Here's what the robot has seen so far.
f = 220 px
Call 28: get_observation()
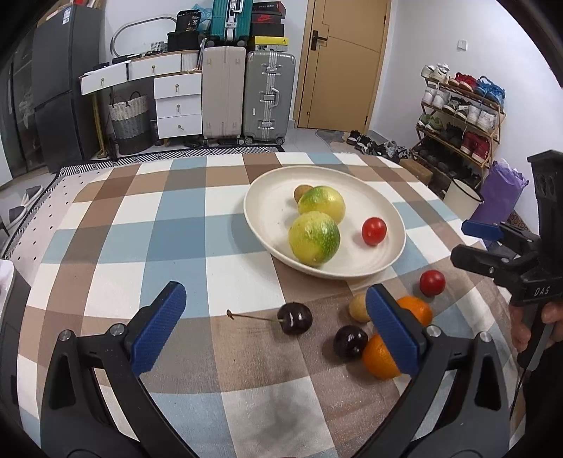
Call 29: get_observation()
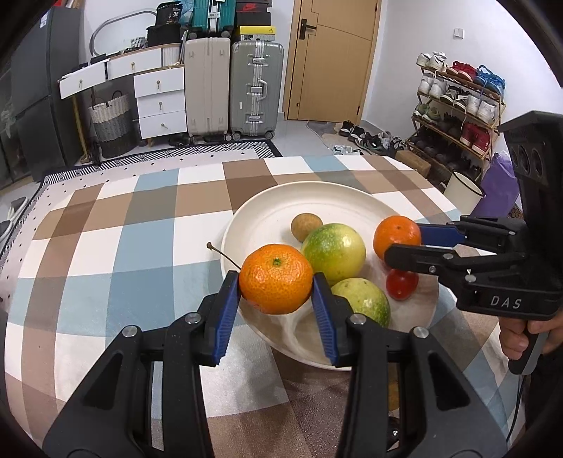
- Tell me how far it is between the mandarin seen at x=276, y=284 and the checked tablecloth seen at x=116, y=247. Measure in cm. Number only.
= 21.7
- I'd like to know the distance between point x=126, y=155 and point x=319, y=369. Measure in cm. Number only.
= 200.3
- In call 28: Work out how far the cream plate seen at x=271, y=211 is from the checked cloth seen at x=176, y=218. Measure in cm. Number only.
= 13.5
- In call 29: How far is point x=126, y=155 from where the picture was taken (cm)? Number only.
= 148.6
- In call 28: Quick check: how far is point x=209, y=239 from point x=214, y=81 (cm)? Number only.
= 164.2
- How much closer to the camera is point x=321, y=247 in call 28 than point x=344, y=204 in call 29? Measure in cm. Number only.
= 7.2
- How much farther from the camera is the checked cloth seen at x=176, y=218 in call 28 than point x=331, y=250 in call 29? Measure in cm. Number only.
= 11.2
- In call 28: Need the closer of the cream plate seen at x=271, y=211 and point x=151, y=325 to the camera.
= point x=151, y=325
